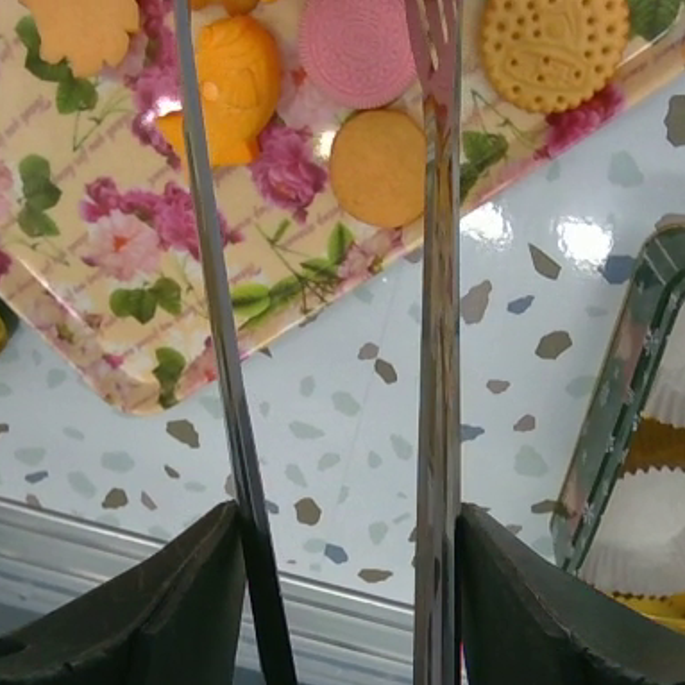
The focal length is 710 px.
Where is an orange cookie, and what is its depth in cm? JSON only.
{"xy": [380, 145], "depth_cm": 25.8}
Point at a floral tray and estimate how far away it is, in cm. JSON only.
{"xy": [42, 169], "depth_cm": 28.8}
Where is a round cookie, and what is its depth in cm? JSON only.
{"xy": [355, 52], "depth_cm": 24.1}
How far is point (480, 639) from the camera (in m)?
0.117
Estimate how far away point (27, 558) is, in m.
0.430
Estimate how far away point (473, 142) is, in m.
0.260
